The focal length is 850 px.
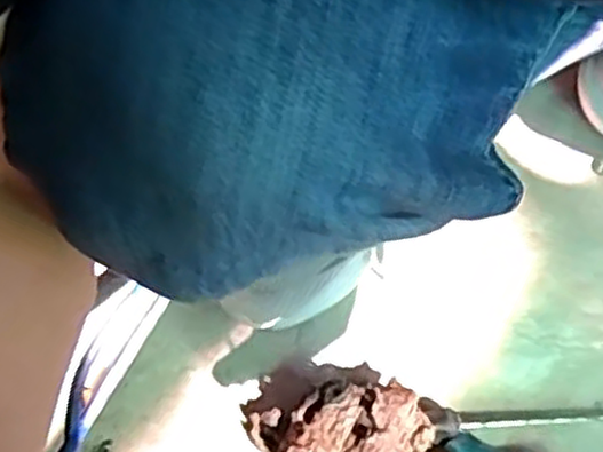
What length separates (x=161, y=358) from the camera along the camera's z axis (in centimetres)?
61.8

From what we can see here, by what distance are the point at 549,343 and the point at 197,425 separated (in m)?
0.265

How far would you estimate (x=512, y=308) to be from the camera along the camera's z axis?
2.150 feet

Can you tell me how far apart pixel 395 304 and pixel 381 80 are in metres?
0.409

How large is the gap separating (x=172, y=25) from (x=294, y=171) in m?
0.050

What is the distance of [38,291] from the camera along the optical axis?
0.363m

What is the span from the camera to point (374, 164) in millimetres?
252

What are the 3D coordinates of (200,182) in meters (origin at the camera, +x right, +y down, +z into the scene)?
(-0.027, -0.011, 0.231)

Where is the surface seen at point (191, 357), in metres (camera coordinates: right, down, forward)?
(-0.082, 0.099, 0.622)

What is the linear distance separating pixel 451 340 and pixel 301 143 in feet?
1.433

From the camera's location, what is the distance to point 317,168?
240 mm

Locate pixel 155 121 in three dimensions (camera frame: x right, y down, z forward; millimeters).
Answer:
(-39, -27, 227)

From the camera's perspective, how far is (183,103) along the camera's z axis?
0.224 m

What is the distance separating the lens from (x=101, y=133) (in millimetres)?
238

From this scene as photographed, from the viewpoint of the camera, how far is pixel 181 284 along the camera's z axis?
0.278 metres

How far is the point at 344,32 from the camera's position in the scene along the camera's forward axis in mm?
239

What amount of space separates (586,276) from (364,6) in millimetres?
467
